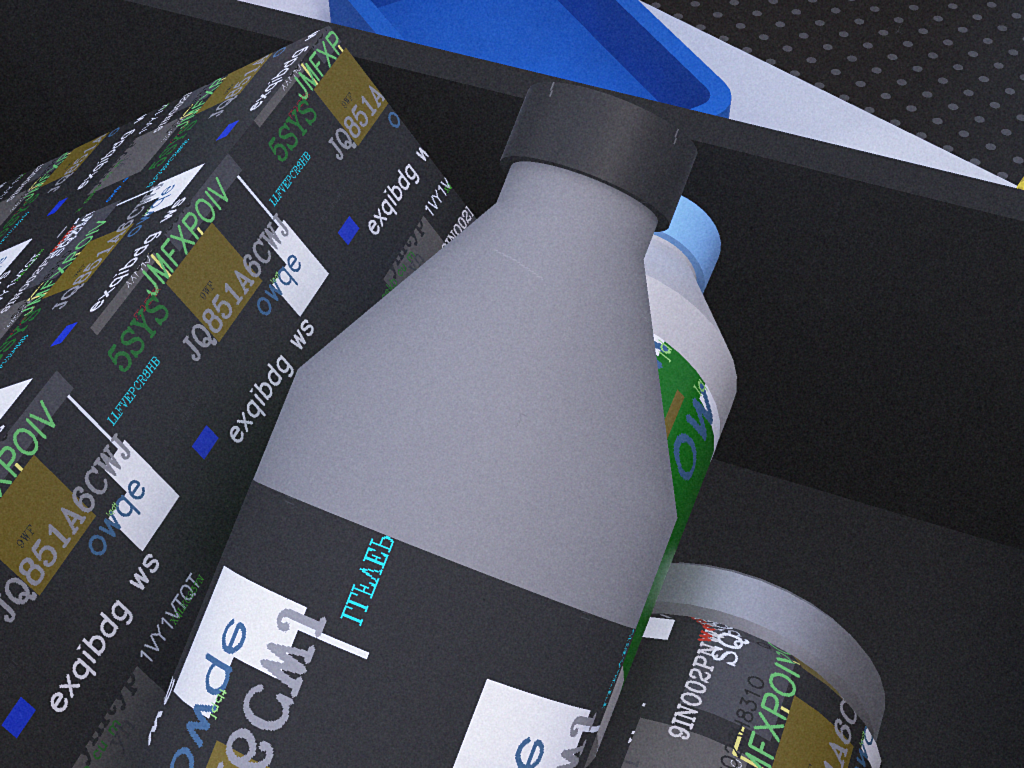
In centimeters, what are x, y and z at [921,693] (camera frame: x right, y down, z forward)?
(10.9, 8.2, 42.2)

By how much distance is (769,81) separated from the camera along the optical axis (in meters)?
0.602

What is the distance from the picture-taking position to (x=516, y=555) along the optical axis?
22.5 cm

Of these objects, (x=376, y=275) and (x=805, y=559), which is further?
(x=805, y=559)

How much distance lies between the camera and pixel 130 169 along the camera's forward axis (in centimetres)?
38.4

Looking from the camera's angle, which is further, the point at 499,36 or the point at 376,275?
the point at 499,36

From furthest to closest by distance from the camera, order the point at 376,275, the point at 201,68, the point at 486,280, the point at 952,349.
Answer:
1. the point at 201,68
2. the point at 952,349
3. the point at 376,275
4. the point at 486,280

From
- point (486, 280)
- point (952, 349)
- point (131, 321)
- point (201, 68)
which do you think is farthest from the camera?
point (201, 68)

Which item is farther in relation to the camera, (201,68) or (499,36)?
(499,36)

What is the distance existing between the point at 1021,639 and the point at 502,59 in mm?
296

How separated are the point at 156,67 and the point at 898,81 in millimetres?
1510

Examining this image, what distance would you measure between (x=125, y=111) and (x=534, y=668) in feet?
0.948

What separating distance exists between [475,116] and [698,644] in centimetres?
15.5

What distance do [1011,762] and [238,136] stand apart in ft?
0.818

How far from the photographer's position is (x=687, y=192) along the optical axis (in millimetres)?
405

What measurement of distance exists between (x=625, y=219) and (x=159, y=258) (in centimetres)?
11.5

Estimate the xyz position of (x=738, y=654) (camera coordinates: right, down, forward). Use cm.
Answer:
(4.8, 5.7, 33.6)

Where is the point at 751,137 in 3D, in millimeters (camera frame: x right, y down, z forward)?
(59, -61, 393)

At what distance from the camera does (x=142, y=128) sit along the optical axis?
1.343ft

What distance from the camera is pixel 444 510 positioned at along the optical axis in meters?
0.224

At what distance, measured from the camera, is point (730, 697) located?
1.079 feet

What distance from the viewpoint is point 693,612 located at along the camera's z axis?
1.144ft

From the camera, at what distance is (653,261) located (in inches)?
13.86
